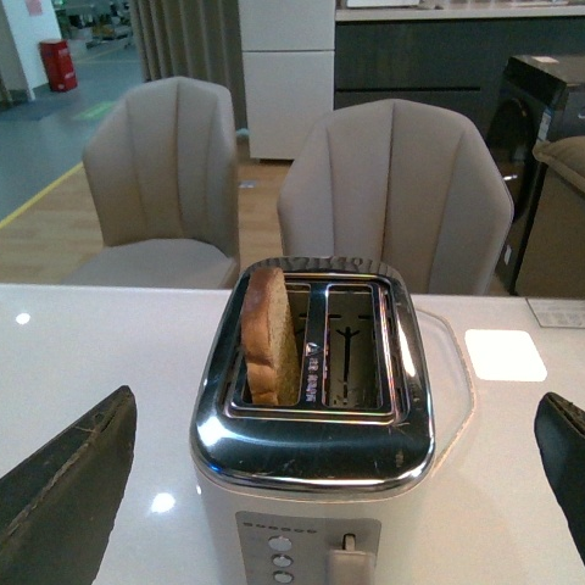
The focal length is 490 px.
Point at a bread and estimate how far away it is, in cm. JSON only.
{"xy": [266, 319], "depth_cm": 33.0}
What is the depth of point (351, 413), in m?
0.301
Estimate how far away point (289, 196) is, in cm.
104.4
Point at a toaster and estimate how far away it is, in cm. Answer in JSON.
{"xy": [310, 484], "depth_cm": 26.8}
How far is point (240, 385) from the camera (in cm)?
32.8
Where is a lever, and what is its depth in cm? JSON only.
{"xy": [350, 567], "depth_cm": 28.9}
